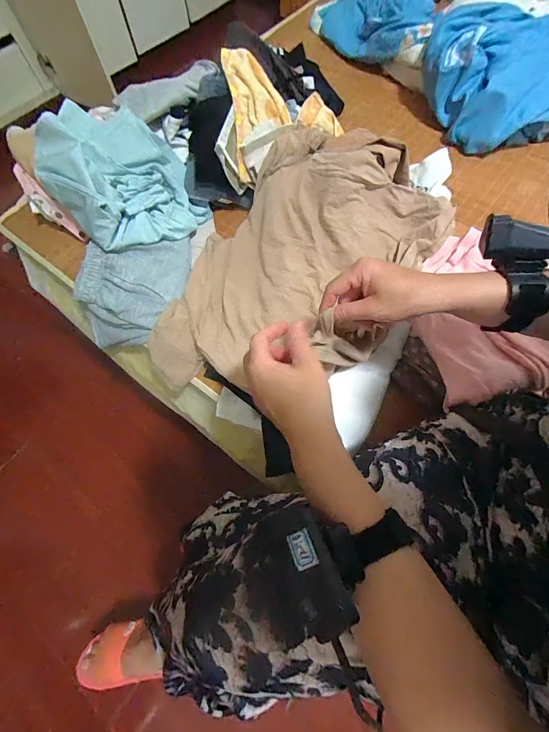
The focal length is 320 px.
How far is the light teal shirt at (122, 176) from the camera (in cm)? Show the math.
Edge pixels: (64, 100), (188, 237)
Real size ≈ 34.8 cm
Apparent size = sqrt((188 - 64)^2 + (237 - 100)^2) = 185 px
Distance = focal length * real size / apparent size = 320 * 34.8 / 185 = 60.2 cm
